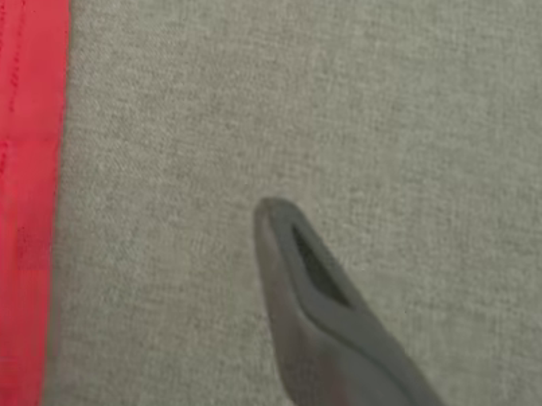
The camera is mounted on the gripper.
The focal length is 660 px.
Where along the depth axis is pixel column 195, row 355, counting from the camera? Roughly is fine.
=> Roughly 0.13 metres
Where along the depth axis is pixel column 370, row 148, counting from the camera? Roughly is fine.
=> Roughly 0.16 metres
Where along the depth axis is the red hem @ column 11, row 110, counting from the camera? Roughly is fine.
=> Roughly 0.16 metres
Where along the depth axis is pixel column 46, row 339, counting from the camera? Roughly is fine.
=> Roughly 0.13 metres
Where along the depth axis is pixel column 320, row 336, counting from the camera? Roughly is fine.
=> Roughly 0.08 metres
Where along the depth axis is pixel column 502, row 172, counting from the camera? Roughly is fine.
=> Roughly 0.17 metres
